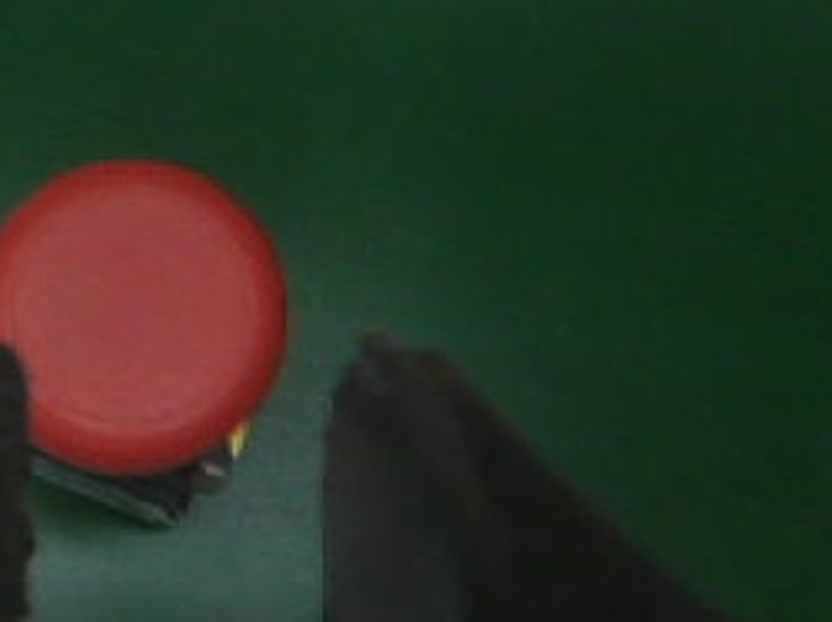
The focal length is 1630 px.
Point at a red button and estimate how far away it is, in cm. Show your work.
Location: (131, 281)
Edges: (59, 176), (211, 446)
Span in the image = sqrt((211 - 59)^2 + (446 - 176)^2) = 310 px
Actual span ≈ 4.0 cm
Depth = focal length * actual span / span in the image = 1630 * 4.0 / 310 = 21.0 cm
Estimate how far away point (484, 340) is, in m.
0.274
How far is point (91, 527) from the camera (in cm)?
25.8
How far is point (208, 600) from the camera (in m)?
0.256
